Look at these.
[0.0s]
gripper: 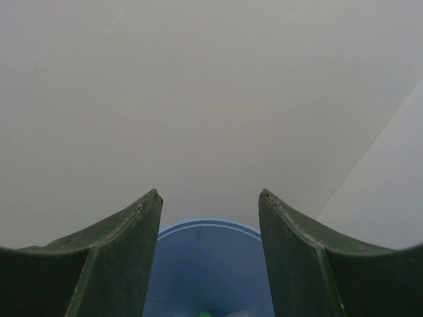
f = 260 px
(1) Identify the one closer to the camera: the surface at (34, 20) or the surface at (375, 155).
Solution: the surface at (34, 20)
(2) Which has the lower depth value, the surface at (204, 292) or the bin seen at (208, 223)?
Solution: the bin seen at (208, 223)
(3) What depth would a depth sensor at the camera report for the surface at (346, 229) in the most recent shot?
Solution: approximately 0.415 m
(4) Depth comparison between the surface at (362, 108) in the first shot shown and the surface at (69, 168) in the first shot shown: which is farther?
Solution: the surface at (362, 108) in the first shot shown
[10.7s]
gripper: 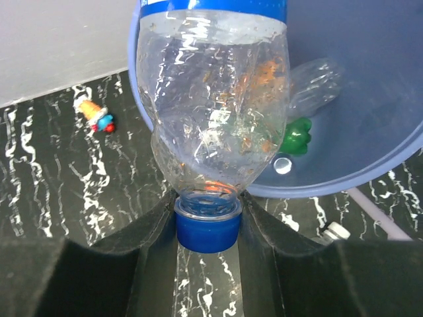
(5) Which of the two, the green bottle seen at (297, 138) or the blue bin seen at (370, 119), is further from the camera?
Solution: the green bottle
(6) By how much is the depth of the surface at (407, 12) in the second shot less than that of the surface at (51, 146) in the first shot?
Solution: 0.100 m
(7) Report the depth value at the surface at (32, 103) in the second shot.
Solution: approximately 0.532 m
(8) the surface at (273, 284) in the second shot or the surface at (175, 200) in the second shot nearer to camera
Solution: the surface at (273, 284) in the second shot
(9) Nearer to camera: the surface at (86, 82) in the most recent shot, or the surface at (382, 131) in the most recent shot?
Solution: the surface at (382, 131) in the most recent shot
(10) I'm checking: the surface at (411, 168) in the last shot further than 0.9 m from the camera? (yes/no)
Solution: no
